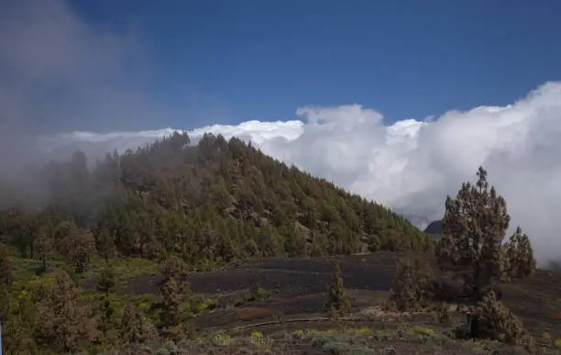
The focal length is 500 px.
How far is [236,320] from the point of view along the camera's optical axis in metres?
34.5

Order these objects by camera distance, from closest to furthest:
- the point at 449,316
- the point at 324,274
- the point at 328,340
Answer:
the point at 328,340, the point at 449,316, the point at 324,274

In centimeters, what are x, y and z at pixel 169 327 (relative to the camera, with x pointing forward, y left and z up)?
(2572, 574, -770)

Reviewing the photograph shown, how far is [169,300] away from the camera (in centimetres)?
2653

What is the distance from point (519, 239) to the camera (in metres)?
16.9

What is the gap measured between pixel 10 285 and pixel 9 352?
130 feet

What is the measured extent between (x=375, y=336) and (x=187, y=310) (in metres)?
25.8

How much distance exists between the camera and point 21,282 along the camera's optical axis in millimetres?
57781

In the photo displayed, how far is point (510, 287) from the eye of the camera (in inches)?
1813

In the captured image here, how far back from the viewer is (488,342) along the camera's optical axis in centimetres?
1595

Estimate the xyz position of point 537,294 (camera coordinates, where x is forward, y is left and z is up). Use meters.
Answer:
(44.19, -22.77, -10.39)

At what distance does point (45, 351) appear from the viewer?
19594mm

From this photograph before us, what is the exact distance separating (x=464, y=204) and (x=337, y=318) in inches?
516

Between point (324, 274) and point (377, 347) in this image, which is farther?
point (324, 274)

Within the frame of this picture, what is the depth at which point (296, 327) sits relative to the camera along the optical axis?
1075 inches

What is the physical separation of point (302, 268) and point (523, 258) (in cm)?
5344

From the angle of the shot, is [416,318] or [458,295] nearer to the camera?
[458,295]

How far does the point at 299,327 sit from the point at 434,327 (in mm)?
7018

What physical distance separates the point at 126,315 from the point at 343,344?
50.6 feet

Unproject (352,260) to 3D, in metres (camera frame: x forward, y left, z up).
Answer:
(76.94, -11.10, -12.72)

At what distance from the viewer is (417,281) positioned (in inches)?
741

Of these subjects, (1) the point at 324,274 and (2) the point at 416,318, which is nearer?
(2) the point at 416,318

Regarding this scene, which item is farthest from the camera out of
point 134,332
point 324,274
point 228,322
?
point 324,274
